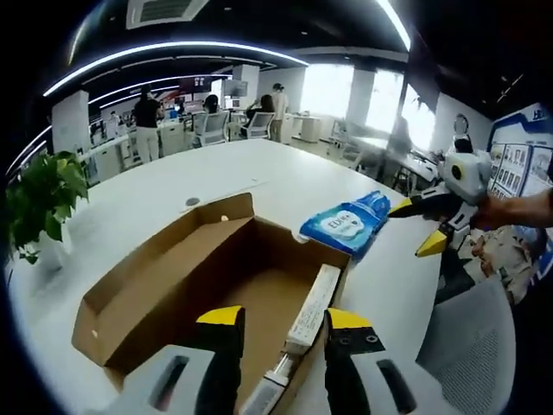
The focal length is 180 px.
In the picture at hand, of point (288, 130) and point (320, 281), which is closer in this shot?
point (320, 281)

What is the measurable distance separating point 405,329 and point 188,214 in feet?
1.497

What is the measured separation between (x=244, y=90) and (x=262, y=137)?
1248 millimetres

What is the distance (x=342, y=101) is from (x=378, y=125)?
1.077 m

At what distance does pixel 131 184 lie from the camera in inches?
20.26

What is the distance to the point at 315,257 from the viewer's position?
0.825 ft

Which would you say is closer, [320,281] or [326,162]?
[320,281]

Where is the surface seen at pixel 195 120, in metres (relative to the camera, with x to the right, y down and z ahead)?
(-1.410, -1.658, 2.280)

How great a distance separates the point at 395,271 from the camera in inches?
12.74

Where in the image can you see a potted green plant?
(43, 194)

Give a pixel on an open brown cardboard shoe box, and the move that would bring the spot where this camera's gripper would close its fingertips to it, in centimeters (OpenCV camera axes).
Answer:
[181,285], offset (-11.1, 1.6, 4.6)

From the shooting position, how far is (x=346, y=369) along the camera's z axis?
49mm

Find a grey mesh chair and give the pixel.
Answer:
[475,346]

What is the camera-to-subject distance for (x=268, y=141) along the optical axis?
1.073 metres

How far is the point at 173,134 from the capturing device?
2136 mm

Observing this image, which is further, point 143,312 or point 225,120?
point 225,120

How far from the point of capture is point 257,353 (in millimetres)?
189

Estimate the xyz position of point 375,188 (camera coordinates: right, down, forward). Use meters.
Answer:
(0.367, -0.151, 0.662)

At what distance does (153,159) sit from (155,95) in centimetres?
356.3

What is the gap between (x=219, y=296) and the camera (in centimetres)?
24.4
